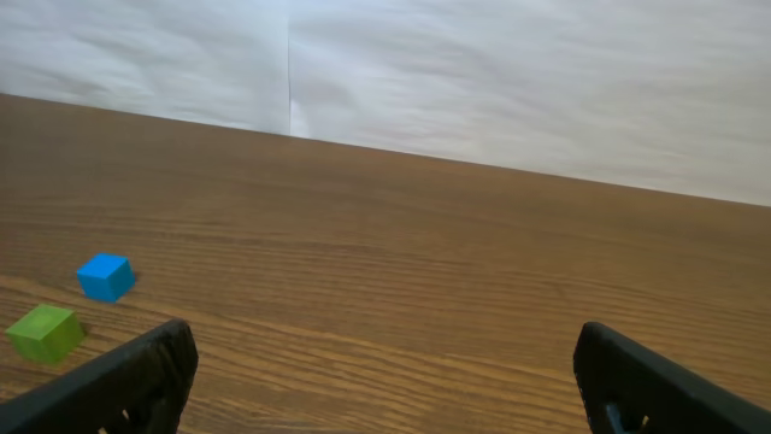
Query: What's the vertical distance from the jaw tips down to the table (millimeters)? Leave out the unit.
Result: 173
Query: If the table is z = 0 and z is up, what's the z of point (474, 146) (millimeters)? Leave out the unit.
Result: 28
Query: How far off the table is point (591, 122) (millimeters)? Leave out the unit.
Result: 91
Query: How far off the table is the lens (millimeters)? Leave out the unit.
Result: 252
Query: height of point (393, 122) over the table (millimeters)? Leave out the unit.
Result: 48
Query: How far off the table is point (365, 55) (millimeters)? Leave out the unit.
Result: 139
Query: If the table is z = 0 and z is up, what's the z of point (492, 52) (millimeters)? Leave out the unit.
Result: 165
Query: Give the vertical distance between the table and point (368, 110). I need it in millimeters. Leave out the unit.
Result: 61
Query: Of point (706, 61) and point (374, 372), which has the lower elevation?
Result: point (374, 372)
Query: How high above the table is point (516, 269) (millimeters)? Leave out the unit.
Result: 0
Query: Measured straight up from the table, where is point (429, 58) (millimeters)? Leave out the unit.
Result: 146
